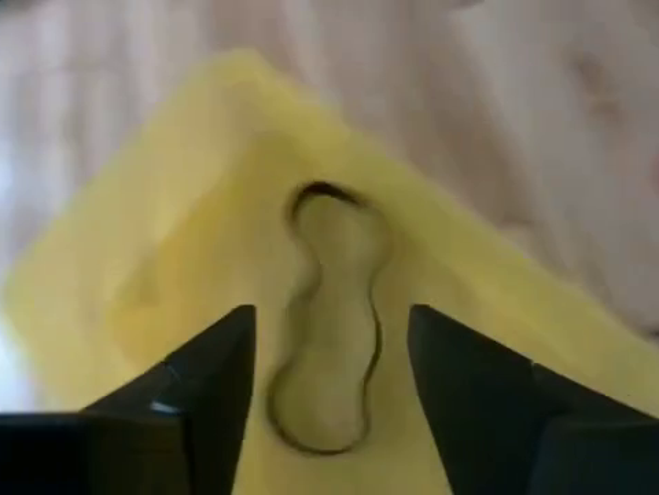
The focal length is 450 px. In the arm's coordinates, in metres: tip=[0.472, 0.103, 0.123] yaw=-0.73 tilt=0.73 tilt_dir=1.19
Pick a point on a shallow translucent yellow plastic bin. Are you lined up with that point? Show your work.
Shallow translucent yellow plastic bin: pixel (168, 249)
Where the gripper would land if lowered vertically: (395, 368)
Offset right in the image ≈ -0.137 m
Offset up in the image ≈ 0.076 m
Image right, in the arm's axes = (cos(yaw), sin(yaw)) = (cos(-0.73), sin(-0.73)) = (0.745, -0.667)
Image up, in the arm's axes = (-sin(yaw), cos(yaw)) = (0.667, 0.745)
Move = offset right × image right + offset up × image up = -0.137 × (0.745, -0.667) + 0.076 × (0.667, 0.745) = (-0.051, 0.148) m
Goal = tip + move = (0.472, 0.103) + (-0.051, 0.148) = (0.421, 0.251) m
Distance to move = √((-0.051)² + 0.148²) = 0.157 m
Lined up (within 0.02 m)? 0.157 ≥ 0.02, so no
